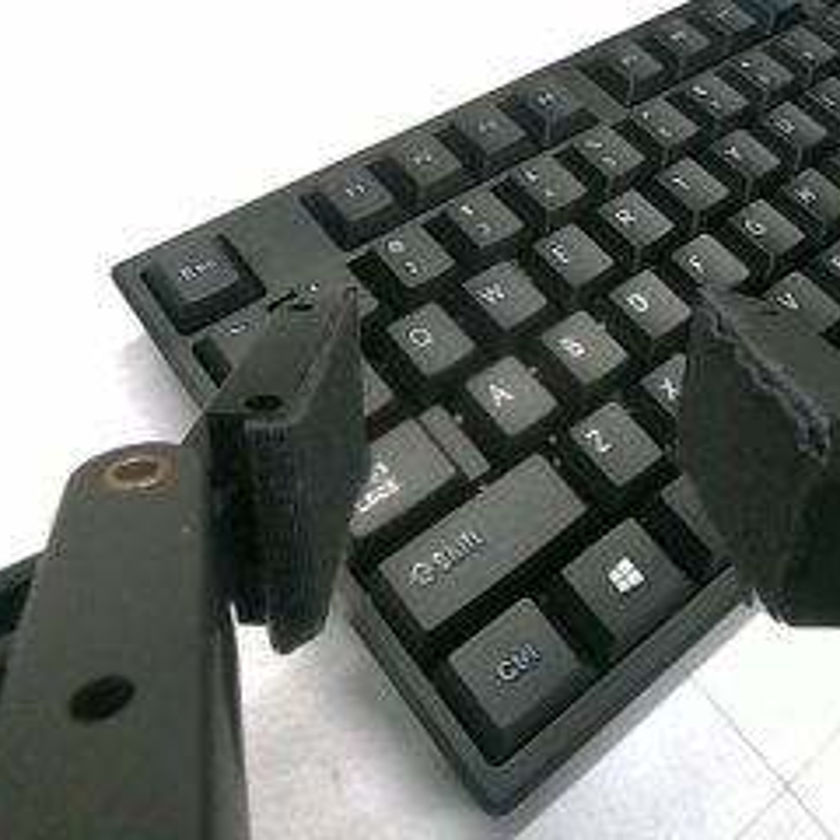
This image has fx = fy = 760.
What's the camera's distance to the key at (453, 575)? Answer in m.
It's roughly 0.126 m from the lens.
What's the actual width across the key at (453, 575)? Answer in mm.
I'd estimate 17 mm.
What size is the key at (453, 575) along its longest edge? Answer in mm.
I'd guess 38 mm.
